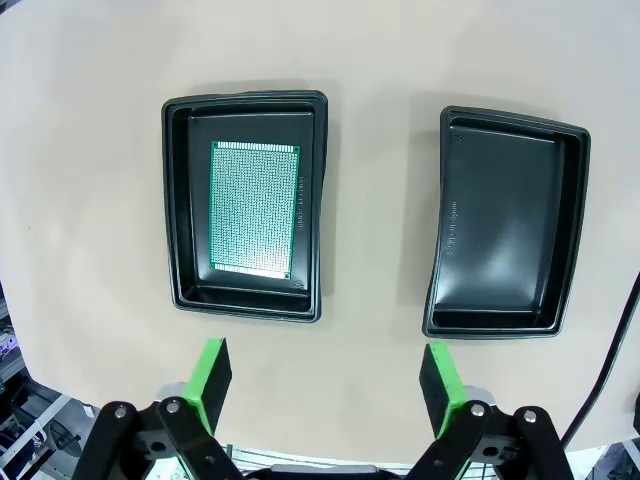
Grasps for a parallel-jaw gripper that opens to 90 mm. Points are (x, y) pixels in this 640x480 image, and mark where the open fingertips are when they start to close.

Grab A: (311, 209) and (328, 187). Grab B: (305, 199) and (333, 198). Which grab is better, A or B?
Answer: B

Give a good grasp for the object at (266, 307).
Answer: [[157, 211], [210, 218]]

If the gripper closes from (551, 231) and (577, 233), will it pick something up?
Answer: Yes

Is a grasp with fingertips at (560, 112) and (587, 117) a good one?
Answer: No

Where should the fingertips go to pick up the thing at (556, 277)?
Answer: [[538, 251], [580, 258]]

